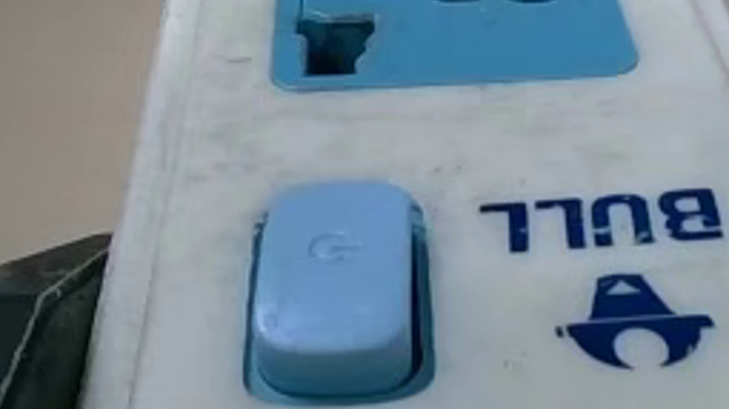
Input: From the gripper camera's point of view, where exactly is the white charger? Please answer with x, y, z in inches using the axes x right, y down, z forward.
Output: [0.3, 0.6, 2.7]
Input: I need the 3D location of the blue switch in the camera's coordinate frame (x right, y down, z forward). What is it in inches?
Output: [-0.1, 0.3, 2.7]
